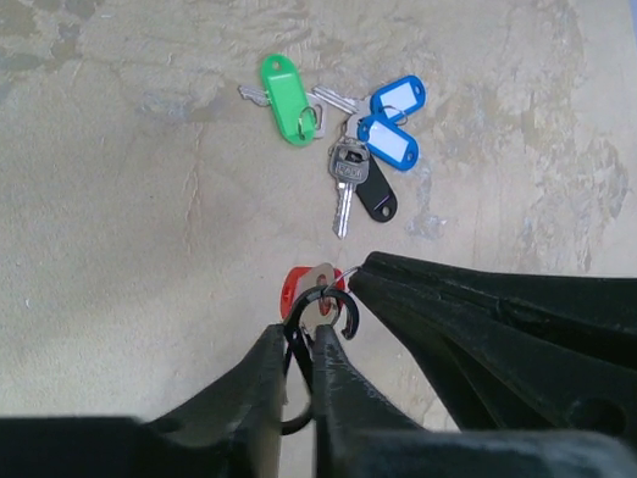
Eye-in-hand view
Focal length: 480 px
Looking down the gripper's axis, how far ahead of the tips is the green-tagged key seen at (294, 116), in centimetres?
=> 14.3 centimeters
